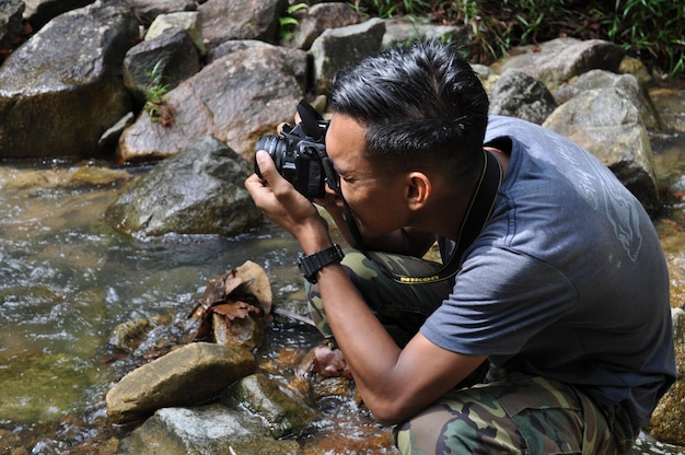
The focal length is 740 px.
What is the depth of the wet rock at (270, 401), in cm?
279.7
